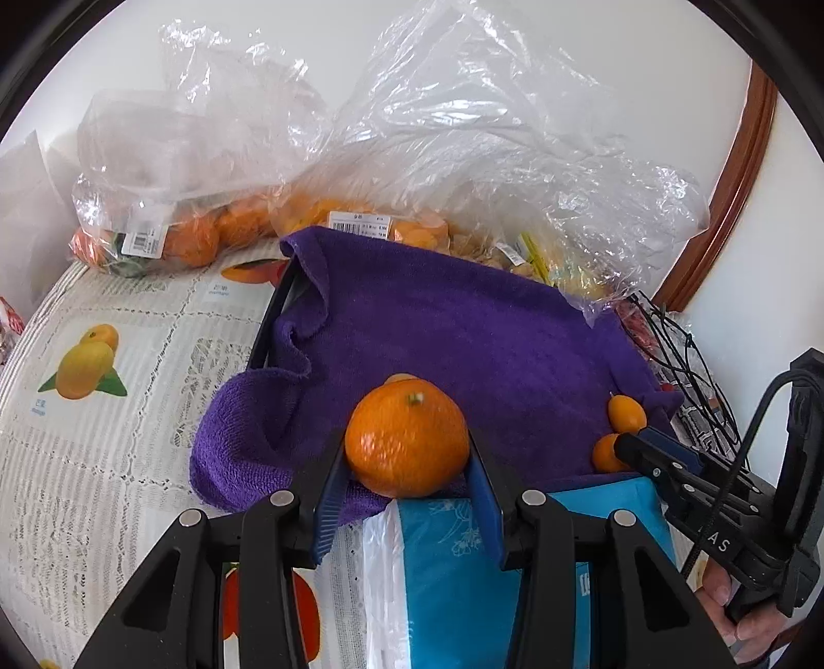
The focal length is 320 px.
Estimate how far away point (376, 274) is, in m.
0.26
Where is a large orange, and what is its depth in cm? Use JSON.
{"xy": [407, 437], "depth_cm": 8.7}
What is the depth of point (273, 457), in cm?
12.6
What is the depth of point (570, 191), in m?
0.21
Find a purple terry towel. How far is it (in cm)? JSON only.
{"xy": [499, 340], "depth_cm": 25.9}
